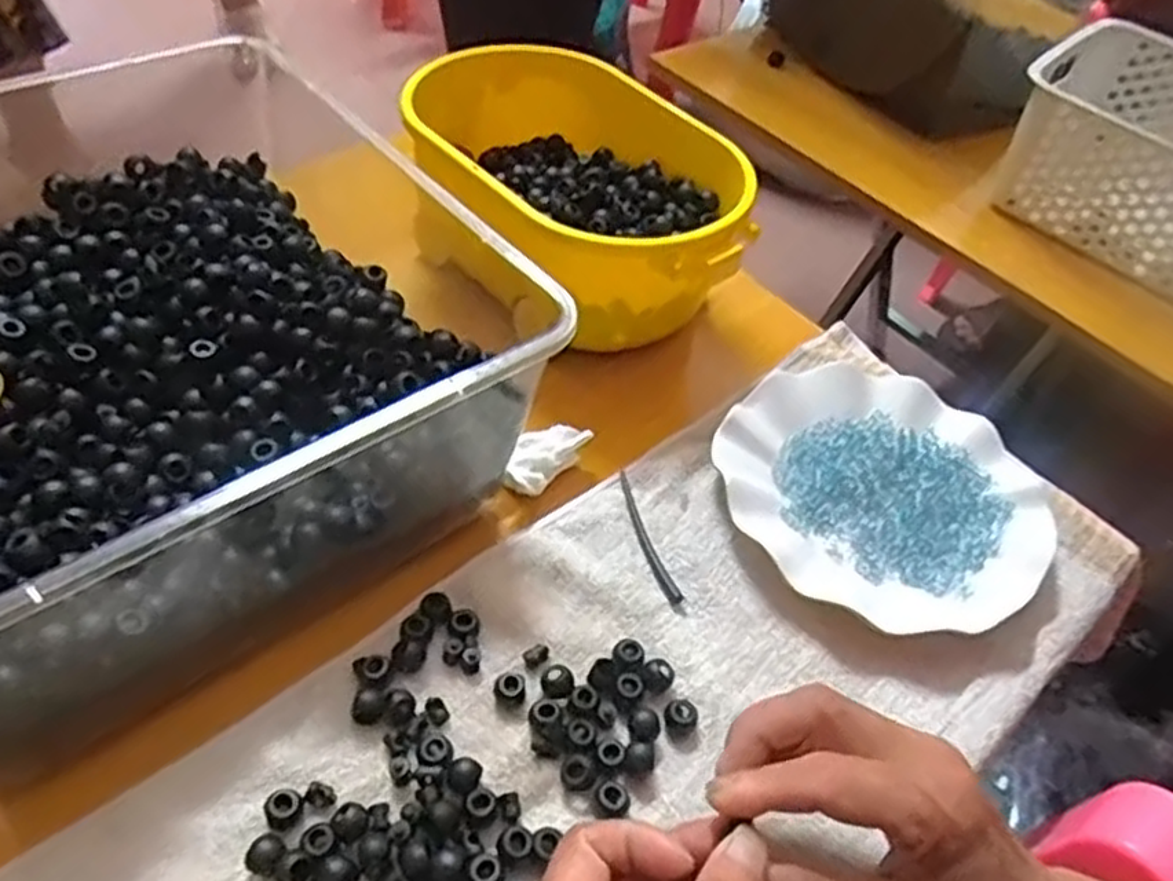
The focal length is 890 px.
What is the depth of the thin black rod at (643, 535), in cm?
48.2
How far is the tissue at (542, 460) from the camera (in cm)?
49.3
